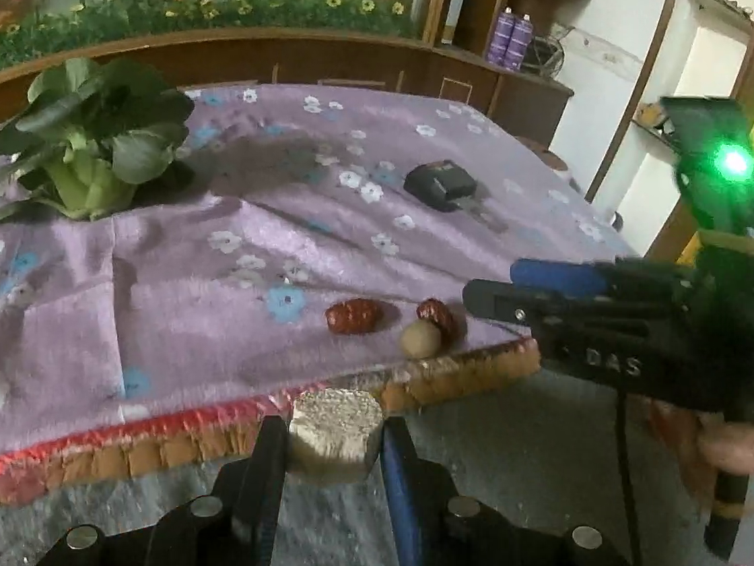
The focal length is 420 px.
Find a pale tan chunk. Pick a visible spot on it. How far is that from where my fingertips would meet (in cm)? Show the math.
Where the fingertips would meet: at (330, 439), depth ~ 13.1 cm
Pale tan chunk: at (335, 439), depth ~ 11.1 cm
Ahead = object depth - fingertip depth = 11.1 - 13.1 = -2.0 cm
Right of the fingertips ~ 0.1 cm
Down from the fingertips ~ -0.5 cm
Total distance = sqrt(ahead**2 + right**2 + down**2) = sqrt((-2.0)**2 + 0.1**2 + (-0.5)**2) = 2.1 cm
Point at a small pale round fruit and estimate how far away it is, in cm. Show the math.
Position in the image: (421, 340)
Edge pixels: (419, 318), (422, 359)
Size in pixels = sqrt((422 - 419)**2 + (359 - 318)**2) = 41 px
Actual size ~ 2.1 cm
Depth = focal length * actual size / size in pixels = 420 * 2.1 / 41 = 21.5 cm
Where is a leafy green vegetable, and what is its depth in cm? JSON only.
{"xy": [95, 141], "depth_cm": 21.9}
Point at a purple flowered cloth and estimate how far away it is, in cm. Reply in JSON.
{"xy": [135, 296], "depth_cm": 21.9}
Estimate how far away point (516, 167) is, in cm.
41.6
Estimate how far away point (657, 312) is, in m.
0.118
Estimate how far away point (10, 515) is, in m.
0.121
